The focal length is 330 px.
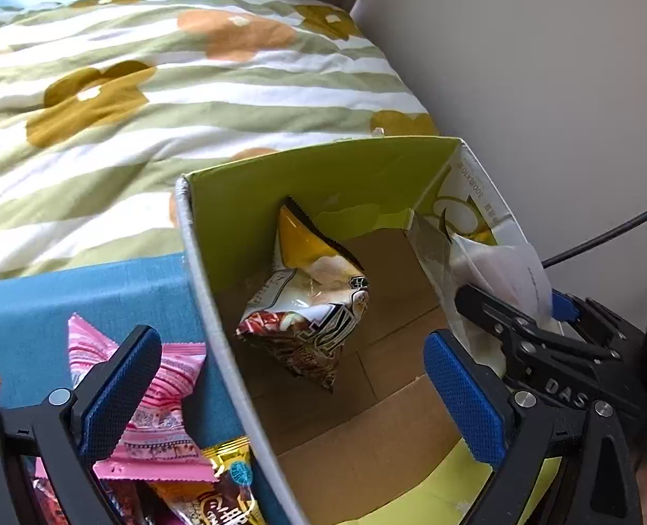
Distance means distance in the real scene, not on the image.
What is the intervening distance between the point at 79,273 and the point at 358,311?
23.4cm

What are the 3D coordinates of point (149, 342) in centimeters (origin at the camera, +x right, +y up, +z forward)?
(-5.8, -2.8, 9.7)

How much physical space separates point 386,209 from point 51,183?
479 mm

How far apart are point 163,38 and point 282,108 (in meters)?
0.32

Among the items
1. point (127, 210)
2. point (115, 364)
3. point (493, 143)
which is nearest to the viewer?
point (115, 364)

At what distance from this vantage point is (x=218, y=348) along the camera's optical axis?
122mm

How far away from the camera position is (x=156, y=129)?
45.0 centimetres

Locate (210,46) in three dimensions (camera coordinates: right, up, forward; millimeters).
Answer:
(-241, 474, 569)

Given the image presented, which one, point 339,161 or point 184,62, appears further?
point 184,62

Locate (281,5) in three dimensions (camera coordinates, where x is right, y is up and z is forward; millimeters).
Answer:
(-112, 802, 777)

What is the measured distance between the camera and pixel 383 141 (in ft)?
0.70

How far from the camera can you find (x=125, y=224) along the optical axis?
0.39 metres

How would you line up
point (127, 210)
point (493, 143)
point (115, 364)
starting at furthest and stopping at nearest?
1. point (493, 143)
2. point (127, 210)
3. point (115, 364)

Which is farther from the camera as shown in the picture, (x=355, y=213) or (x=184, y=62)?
(x=184, y=62)

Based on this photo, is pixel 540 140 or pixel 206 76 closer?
pixel 206 76

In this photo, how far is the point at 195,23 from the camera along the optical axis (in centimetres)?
55.0

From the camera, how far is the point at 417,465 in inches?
9.97

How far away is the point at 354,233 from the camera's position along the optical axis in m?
0.31

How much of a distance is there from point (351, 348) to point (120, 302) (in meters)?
0.20

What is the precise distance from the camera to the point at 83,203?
370mm

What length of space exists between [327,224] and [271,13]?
841mm

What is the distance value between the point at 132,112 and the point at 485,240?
1.838 feet

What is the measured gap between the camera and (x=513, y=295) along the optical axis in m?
0.16
